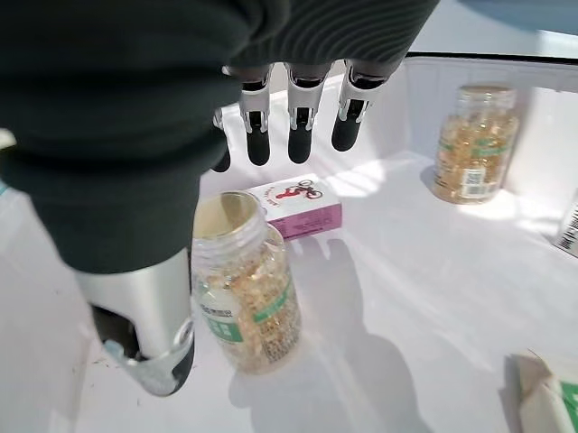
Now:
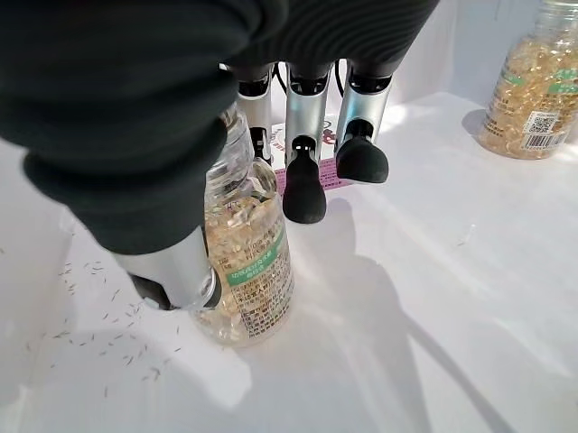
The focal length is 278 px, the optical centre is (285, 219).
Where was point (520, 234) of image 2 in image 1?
[460, 264]
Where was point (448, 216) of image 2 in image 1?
[405, 253]
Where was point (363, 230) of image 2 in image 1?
[339, 266]
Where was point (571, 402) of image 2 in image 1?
[491, 388]
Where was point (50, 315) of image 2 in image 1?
[89, 346]
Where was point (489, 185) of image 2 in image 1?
[438, 227]
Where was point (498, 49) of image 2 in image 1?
[439, 120]
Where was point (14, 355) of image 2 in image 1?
[65, 376]
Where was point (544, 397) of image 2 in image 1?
[470, 385]
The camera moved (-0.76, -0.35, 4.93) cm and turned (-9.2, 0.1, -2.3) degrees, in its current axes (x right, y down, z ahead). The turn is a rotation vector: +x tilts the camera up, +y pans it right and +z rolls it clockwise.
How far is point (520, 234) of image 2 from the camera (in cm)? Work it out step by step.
Same point in image 1: (460, 264)
Lens distortion: small
Corrected for the turn = (460, 264) rotated by (9.2, -0.1, 2.3) degrees = (456, 226)
Parallax in x = 456 - 520 = -64 px
Pixels from centre = 456 - 285 = 171 px
Depth = (focal length × move right - pixels from centre × move ahead) / parallax = (278 × (-0.76) - 171 × 4.93) / (-64) = (-211.28 - 843.03) / (-64) = -1054.31 / (-64) = 16.5 cm
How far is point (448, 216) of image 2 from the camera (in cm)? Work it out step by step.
Same point in image 1: (405, 253)
Lens distortion: small
Corrected for the turn = (405, 253) rotated by (9.2, -0.1, 2.3) degrees = (403, 213)
Parallax in x = 403 - 448 = -45 px
Pixels from centre = 403 - 285 = 118 px
Depth = (focal length × move right - pixels from centre × move ahead) / parallax = (278 × (-0.76) - 118 × 4.93) / (-45) = (-211.28 - 581.74) / (-45) = -793.02 / (-45) = 17.6 cm
